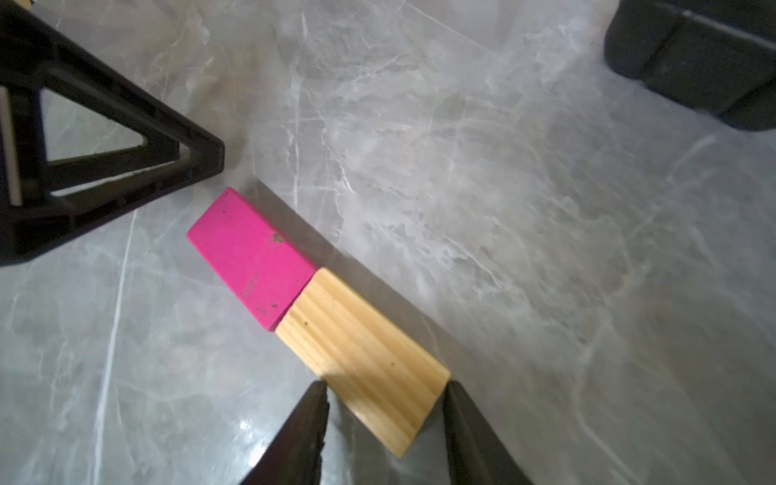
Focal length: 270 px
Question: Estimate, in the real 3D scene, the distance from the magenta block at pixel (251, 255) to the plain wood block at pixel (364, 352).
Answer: 59 mm.

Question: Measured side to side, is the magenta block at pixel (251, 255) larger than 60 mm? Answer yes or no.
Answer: No.

